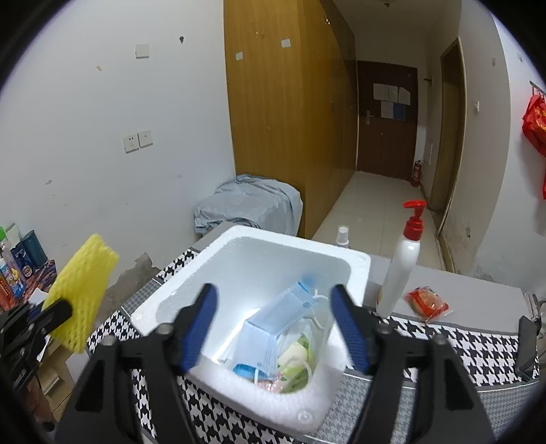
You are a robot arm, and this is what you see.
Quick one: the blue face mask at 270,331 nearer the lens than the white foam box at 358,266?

no

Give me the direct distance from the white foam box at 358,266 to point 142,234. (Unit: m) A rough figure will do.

Around 1.16 m, point to point.

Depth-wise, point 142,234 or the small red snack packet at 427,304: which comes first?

Pretty sure it's the small red snack packet at 427,304.

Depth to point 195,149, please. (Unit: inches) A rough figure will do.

I'd estimate 47 in.

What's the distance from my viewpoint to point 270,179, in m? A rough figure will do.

Roughly 1.48 m from the viewpoint.

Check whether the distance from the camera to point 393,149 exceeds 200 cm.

yes

